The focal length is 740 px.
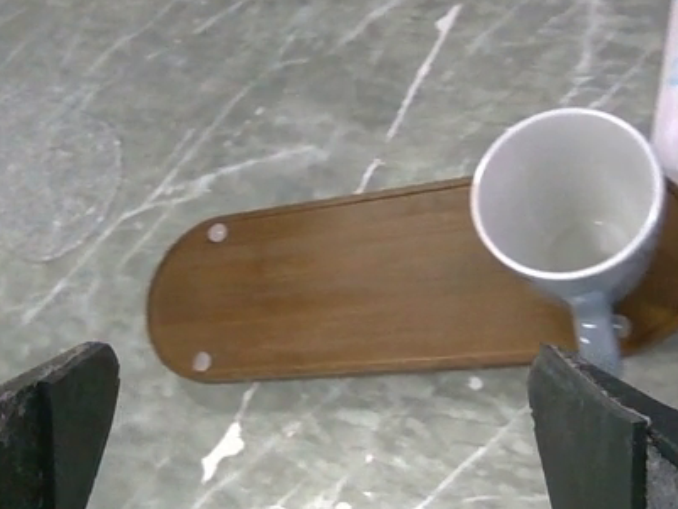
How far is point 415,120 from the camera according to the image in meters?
0.443

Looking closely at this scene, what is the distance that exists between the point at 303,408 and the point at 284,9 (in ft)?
0.925

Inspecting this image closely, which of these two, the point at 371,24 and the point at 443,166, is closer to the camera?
the point at 443,166

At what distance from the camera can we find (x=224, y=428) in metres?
0.425

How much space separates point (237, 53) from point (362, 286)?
8.84 inches

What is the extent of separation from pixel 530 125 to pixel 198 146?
28.4 centimetres

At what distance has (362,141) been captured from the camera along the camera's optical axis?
0.454 meters

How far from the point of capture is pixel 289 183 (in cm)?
46.6

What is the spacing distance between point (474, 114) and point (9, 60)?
427mm

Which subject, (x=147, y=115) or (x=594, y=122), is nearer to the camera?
(x=594, y=122)

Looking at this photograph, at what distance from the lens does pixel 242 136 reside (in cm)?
49.5

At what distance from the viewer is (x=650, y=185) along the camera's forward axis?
0.264 metres

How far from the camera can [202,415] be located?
43.5 centimetres

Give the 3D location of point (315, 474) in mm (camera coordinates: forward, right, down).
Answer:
(393, -13, 118)

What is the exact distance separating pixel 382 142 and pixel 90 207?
0.225 metres

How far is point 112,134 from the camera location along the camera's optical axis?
1.800 ft

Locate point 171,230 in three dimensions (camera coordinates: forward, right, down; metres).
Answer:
(0.493, -0.112, -0.016)

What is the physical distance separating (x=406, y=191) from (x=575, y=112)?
13.3 cm

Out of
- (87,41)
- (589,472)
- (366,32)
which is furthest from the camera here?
(87,41)

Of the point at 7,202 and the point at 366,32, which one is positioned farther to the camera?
the point at 7,202

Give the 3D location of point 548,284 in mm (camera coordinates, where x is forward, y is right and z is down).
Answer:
(265, 76, 11)

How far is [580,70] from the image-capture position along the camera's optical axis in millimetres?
409

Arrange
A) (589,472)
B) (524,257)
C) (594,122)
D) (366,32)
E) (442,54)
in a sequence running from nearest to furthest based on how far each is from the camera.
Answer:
1. (589,472)
2. (594,122)
3. (524,257)
4. (442,54)
5. (366,32)
